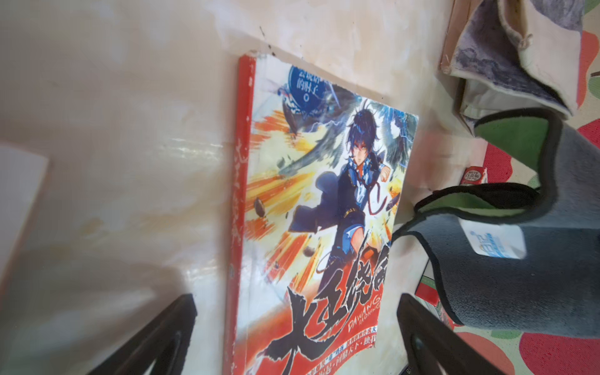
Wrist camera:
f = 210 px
> Moving left or right — which one takes the gripper away from the book located at (324, 210)?
left
> The book located at (324, 210) stays where it is. Does the cloth located at (519, 259) need to be moved left or right to reach it?
left
> Should the gripper move down or up in the image if it needs to close in on the book located at (324, 210)?
up
